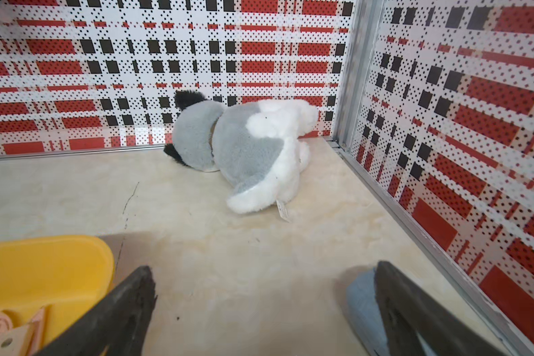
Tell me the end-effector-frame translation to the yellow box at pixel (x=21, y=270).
left by 21.8 cm / down by 9.4 cm / forward by 7.6 cm
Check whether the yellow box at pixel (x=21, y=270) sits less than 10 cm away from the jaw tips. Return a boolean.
false
